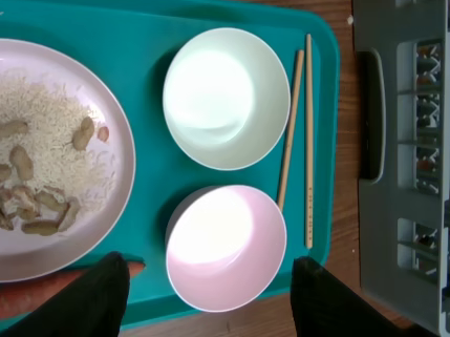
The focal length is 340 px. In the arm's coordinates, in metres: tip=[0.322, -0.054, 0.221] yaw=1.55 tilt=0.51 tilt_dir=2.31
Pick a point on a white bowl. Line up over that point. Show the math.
White bowl: pixel (227, 99)
Spot straight below the gripper: (114, 159)
Offset right in the image ≈ 0.109 m
Offset up in the image ≈ 0.054 m
Image right, in the arm's axes = (cos(yaw), sin(yaw)) = (cos(1.55), sin(1.55)) = (0.021, 1.000)
Image up, in the arm's axes = (-sin(yaw), cos(yaw)) = (-1.000, 0.021)
Move = offset right · image right + offset up · image up = 0.109 · (0.021, 1.000) + 0.054 · (-1.000, 0.021) = (-0.052, 0.110) m
Goal = tip + move = (0.322, -0.054) + (-0.052, 0.110) = (0.270, 0.056) m
Length of the move = √((-0.052)² + 0.110²) = 0.122 m
Lined up already (within 0.02 m)? 0.122 ≥ 0.02, so no
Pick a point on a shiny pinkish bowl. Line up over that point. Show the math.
Shiny pinkish bowl: pixel (227, 228)
Spot straight below the gripper: (114, 159)
Offset right in the image ≈ 0.112 m
Offset up in the image ≈ -0.078 m
Image right, in the arm's axes = (cos(yaw), sin(yaw)) = (cos(1.55), sin(1.55)) = (0.021, 1.000)
Image up, in the arm's axes = (-sin(yaw), cos(yaw)) = (-1.000, 0.021)
Move = offset right · image right + offset up · image up = 0.112 · (0.021, 1.000) + (-0.078) · (-1.000, 0.021) = (0.080, 0.110) m
Goal = tip + move = (0.322, -0.054) + (0.080, 0.110) = (0.402, 0.056) m
Length of the move = √(0.080² + 0.110²) = 0.136 m
Lined up already (within 0.02 m)? 0.136 ≥ 0.02, so no
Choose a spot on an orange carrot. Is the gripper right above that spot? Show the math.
Orange carrot: pixel (15, 299)
Spot straight below the gripper: (114, 159)
Offset right in the image ≈ -0.081 m
Offset up in the image ≈ -0.105 m
Image right, in the arm's axes = (cos(yaw), sin(yaw)) = (cos(1.55), sin(1.55)) = (0.021, 1.000)
Image up, in the arm's axes = (-sin(yaw), cos(yaw)) = (-1.000, 0.021)
Move = offset right · image right + offset up · image up = -0.081 · (0.021, 1.000) + (-0.105) · (-1.000, 0.021) = (0.103, -0.083) m
Goal = tip + move = (0.322, -0.054) + (0.103, -0.083) = (0.425, -0.137) m
Length of the move = √(0.103² + (-0.083)²) = 0.132 m
Lined up (within 0.02 m)? 0.132 ≥ 0.02, so no
